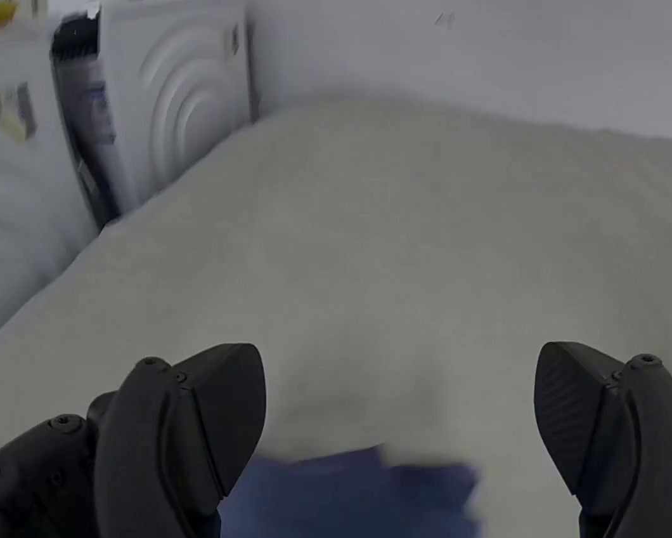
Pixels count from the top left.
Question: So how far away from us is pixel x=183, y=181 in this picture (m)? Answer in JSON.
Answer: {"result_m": 0.594}

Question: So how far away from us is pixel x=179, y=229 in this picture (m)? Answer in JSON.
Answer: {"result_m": 0.489}

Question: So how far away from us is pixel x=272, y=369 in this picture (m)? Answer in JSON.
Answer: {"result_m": 0.327}

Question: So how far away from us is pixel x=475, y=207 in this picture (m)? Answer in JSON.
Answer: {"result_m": 0.498}

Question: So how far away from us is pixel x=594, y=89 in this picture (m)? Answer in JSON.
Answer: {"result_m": 0.796}

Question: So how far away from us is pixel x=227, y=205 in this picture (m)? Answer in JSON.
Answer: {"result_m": 0.532}

